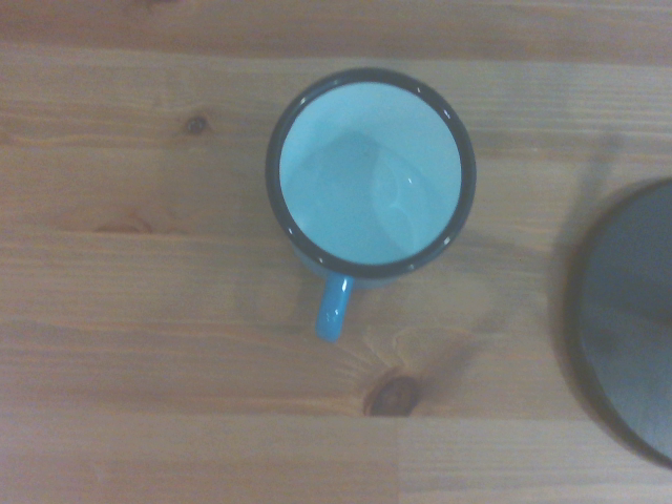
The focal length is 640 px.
Input: Does the spot at x=460, y=213 or the spot at x=156, y=162 sit farther from the camera?
Output: the spot at x=156, y=162
Input: whats closer to the camera the spot at x=309, y=244 or the spot at x=101, y=267
Output: the spot at x=309, y=244
